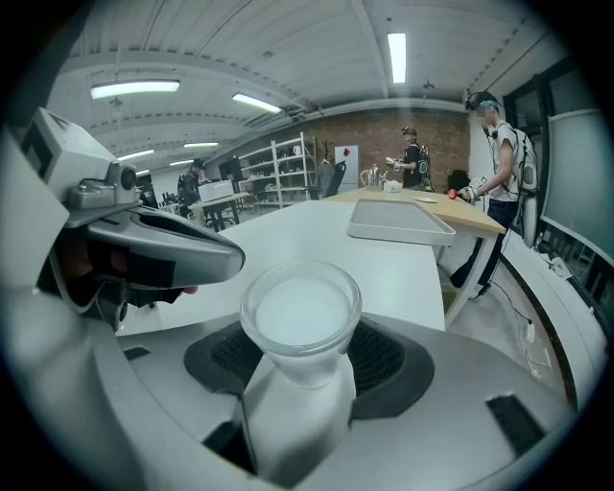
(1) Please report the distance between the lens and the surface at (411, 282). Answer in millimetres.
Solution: 187
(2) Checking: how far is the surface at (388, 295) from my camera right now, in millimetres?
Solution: 174
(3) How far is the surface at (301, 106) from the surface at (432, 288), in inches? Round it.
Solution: 162
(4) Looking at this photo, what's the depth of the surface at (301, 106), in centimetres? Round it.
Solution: 269
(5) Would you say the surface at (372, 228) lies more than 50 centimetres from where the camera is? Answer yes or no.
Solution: no
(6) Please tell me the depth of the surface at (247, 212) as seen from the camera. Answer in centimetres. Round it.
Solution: 433
